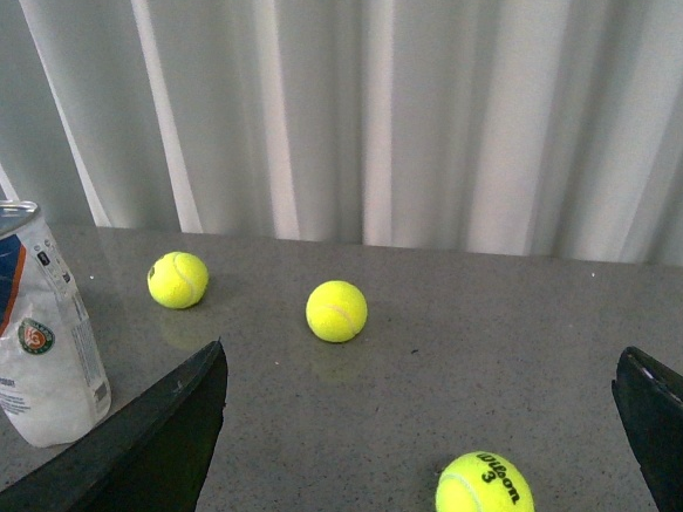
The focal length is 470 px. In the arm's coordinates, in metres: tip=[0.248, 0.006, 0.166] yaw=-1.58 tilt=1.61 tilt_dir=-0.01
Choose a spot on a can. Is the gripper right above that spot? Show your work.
Can: at (55, 394)
Spot straight below the gripper: below the image
Gap right in the image ≈ -0.265 m
Gap up in the image ≈ 0.191 m
Image right, in the arm's axes = (cos(yaw), sin(yaw)) = (cos(-1.58), sin(-1.58)) = (-0.009, -1.000)
Image up, in the arm's axes = (-sin(yaw), cos(yaw)) = (1.000, -0.009)
Move = gap right * image right + gap up * image up = -0.265 * (-0.009, -1.000) + 0.191 * (1.000, -0.009) = (0.193, 0.263) m
New position = tip + move = (0.248, 0.006) + (0.193, 0.263) = (0.441, 0.269) m
Length of the move = sqrt(0.193^2 + 0.263^2) = 0.326 m
Lined up (within 0.02 m)? 0.326 >= 0.02, so no
